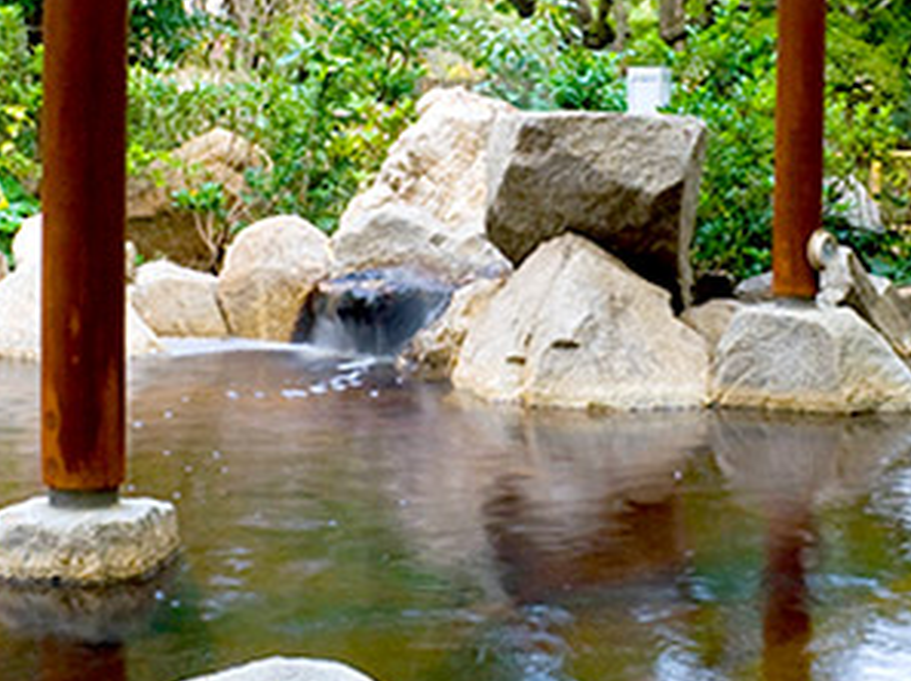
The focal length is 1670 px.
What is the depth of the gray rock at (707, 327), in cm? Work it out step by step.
Opposite edges: (703, 343), (743, 305)
Actual size ≈ 25.9 cm
Apparent size = sqrt((743 - 703)^2 + (343 - 305)^2) = 55 px
Depth = focal length * actual size / apparent size = 1670 * 25.9 / 55 = 786.4 cm
